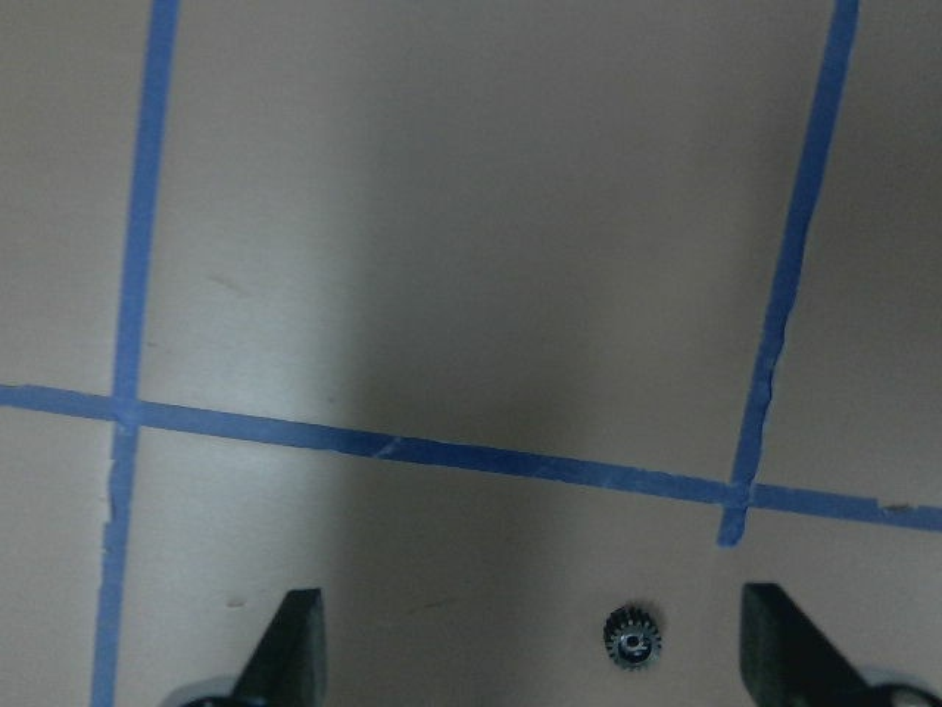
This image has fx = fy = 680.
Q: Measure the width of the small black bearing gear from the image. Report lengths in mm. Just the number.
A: 22
